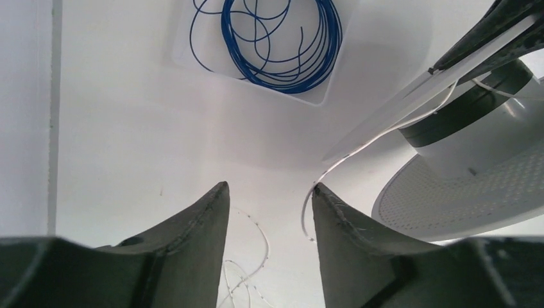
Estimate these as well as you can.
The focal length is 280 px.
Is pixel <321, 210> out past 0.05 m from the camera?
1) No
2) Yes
2
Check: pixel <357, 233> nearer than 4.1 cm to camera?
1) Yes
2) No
2
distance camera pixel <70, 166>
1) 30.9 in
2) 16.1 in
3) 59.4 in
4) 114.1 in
2
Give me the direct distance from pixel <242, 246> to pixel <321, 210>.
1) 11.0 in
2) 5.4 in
1
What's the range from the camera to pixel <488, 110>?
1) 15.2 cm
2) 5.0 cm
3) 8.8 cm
1
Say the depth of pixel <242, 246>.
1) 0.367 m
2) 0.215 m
1
